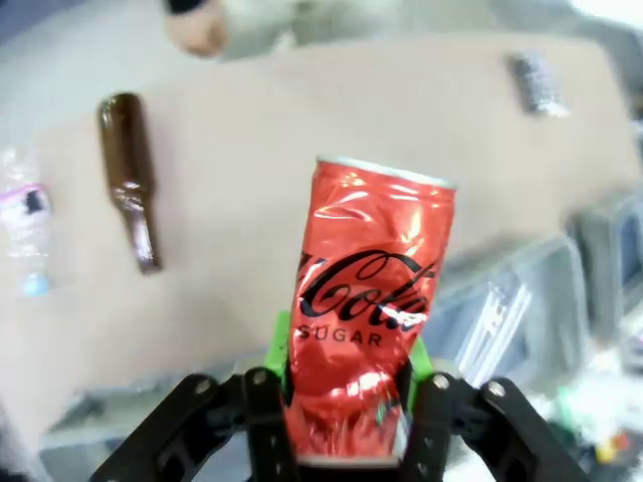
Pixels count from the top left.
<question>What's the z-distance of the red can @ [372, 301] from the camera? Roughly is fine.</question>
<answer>roughly 0.11 meters</answer>
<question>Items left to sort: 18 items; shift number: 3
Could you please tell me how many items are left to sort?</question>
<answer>There are 18 items left to sort.</answer>
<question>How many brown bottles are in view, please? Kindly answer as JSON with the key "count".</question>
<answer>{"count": 1}</answer>
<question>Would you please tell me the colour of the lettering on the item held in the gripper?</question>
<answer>The lettering is black.</answer>
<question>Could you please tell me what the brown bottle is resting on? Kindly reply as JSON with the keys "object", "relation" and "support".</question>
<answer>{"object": "brown bottle", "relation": "on", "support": "table"}</answer>
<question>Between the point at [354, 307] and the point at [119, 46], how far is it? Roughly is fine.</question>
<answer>roughly 1.29 meters</answer>
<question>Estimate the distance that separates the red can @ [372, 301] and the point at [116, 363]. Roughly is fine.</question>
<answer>roughly 0.37 meters</answer>
